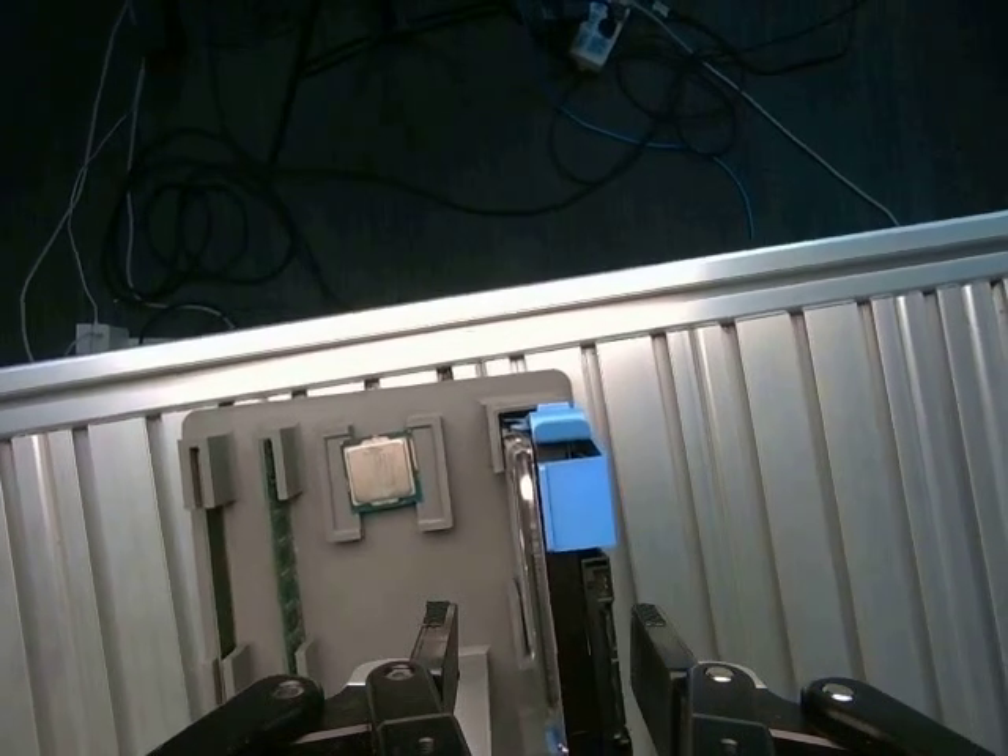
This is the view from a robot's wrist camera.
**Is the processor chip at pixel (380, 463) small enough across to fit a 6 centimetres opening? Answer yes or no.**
Yes.

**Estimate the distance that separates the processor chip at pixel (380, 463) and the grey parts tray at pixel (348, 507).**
Approx. 2.9 centimetres.

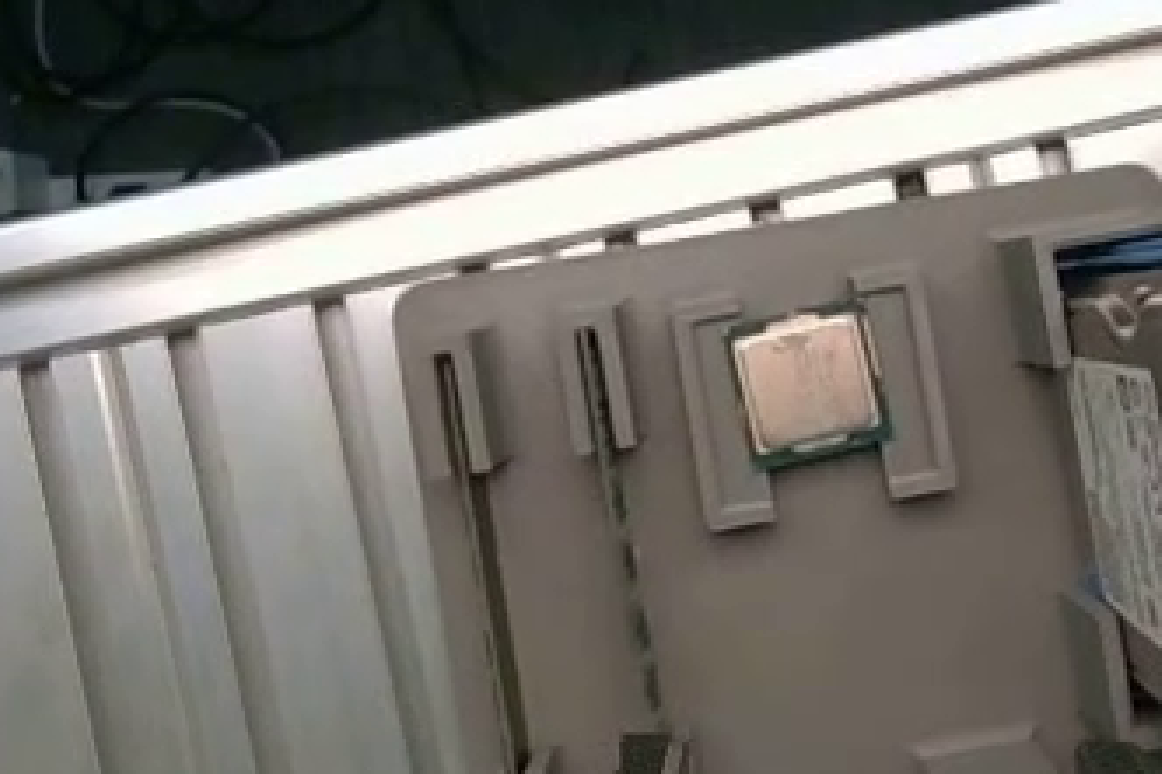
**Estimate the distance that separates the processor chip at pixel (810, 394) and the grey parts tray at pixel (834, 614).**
Approx. 6.0 centimetres.

